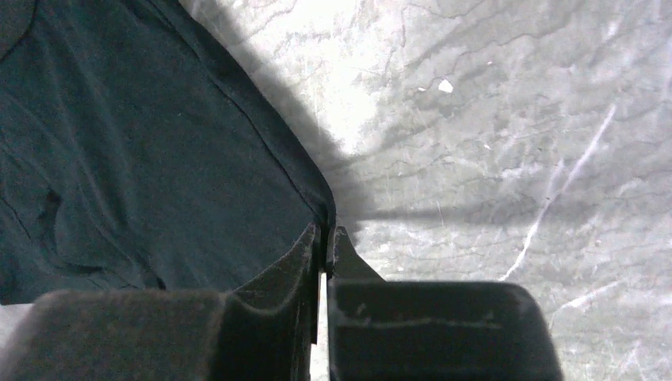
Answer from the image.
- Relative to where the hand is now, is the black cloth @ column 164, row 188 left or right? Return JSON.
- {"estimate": "left"}
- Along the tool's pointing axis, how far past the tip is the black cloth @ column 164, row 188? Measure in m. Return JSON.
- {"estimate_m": 0.038}
